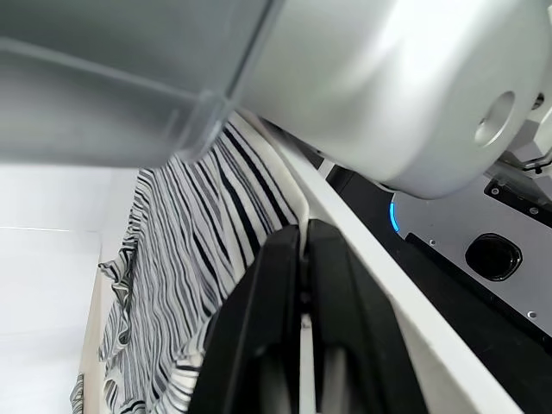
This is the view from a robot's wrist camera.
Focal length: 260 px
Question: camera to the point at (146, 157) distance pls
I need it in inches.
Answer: It's 3.1 inches away.

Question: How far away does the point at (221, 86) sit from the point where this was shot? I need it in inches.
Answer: 3.0 inches or so.

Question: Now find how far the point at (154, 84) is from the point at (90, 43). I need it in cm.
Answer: About 1.4 centimetres, straight-line.

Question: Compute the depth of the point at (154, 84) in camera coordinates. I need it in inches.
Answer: 2.6 inches from the camera.

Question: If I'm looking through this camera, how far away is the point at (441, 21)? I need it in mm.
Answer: Roughly 78 millimetres from the viewpoint.

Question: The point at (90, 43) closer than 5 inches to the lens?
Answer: yes

